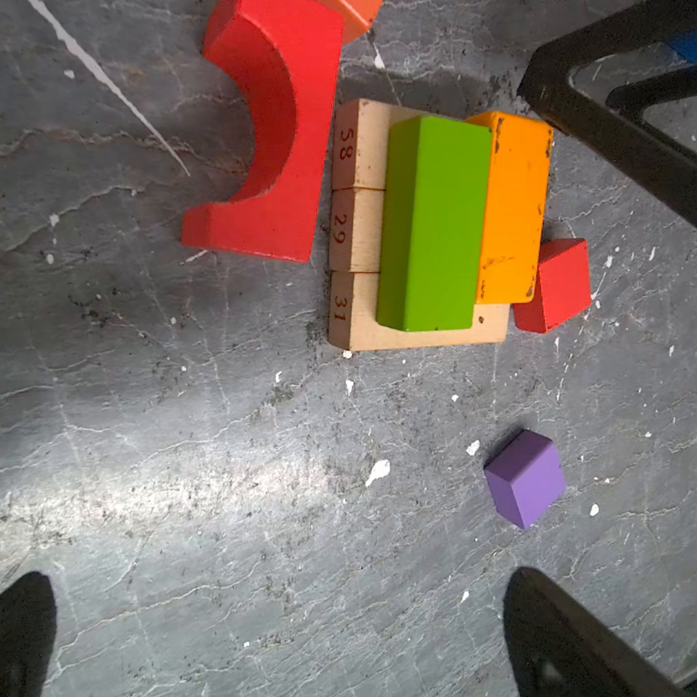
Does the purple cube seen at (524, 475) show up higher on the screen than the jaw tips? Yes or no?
Yes.

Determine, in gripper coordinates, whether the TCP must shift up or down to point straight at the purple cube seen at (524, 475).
The gripper should go down.

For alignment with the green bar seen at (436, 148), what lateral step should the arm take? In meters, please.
0.048m to the right.

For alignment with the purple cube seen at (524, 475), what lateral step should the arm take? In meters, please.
0.109m to the right.

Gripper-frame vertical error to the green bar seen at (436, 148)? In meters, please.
It's 0.073m up in the gripper's frame.

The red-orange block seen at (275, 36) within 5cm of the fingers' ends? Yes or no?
no

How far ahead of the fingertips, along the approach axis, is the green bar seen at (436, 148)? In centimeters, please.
Close to 8.5cm.

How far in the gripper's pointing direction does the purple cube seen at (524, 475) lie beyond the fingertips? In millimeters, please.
Around 94mm to go.

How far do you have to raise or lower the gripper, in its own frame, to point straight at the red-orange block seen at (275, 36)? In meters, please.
Move 0.098m up.

